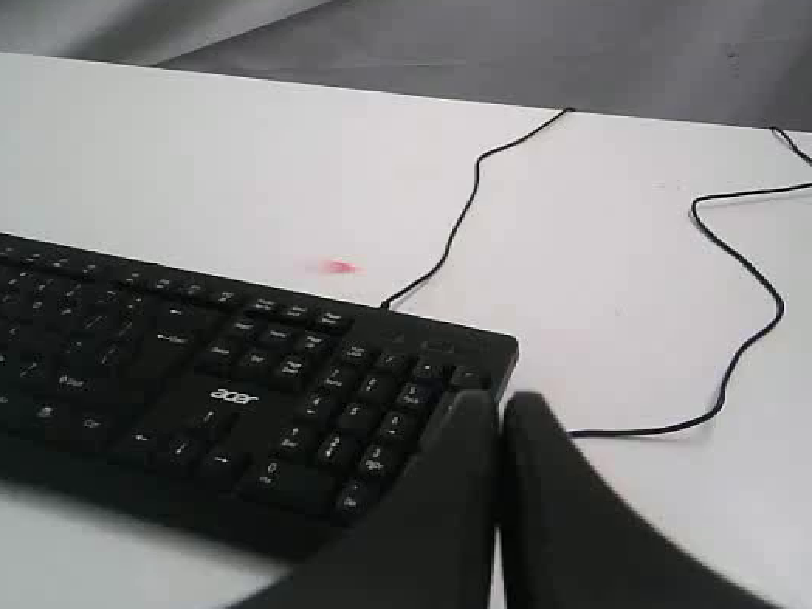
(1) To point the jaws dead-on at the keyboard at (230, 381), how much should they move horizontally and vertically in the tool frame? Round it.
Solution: Left 12 cm, down 10 cm.
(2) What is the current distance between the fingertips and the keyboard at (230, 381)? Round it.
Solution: About 26 cm.
